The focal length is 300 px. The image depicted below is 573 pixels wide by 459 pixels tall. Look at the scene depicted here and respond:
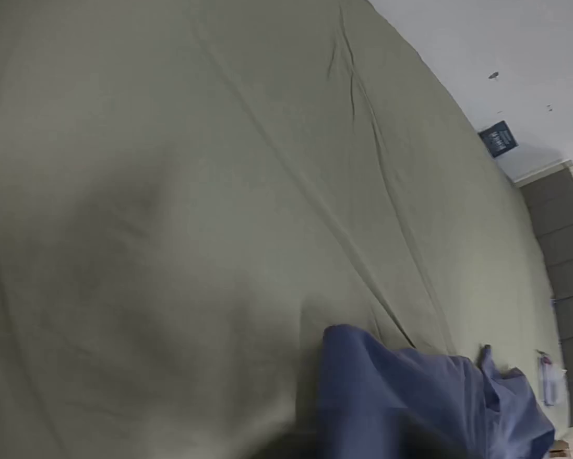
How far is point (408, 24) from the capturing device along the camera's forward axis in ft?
2.677

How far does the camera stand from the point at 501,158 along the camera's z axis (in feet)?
3.697

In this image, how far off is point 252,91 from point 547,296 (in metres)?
1.109

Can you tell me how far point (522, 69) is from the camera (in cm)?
77.7

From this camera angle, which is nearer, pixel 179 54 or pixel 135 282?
pixel 135 282

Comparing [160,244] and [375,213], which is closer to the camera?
[160,244]

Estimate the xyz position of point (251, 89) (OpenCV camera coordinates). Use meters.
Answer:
(-0.030, -0.102, 0.207)

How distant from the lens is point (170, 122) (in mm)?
158

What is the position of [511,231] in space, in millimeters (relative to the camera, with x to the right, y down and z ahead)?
(620, -20, 668)

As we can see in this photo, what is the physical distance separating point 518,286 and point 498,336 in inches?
11.23

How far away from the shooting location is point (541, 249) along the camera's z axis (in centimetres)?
88.5

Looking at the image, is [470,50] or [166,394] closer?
[166,394]

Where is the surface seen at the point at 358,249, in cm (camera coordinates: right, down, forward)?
(5.1, 1.4, 20.7)

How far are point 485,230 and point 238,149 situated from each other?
48.4cm

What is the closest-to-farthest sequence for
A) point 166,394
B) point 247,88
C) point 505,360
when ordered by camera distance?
point 166,394
point 247,88
point 505,360

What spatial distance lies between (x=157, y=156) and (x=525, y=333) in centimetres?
69.4

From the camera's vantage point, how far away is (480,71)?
2.824 ft

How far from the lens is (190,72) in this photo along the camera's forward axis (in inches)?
7.05

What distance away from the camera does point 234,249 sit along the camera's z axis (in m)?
0.154

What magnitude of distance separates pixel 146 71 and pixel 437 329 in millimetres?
309

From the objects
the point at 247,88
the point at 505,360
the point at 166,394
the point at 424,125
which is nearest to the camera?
the point at 166,394

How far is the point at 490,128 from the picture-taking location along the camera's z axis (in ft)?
3.384

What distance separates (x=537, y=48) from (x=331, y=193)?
1.152 m
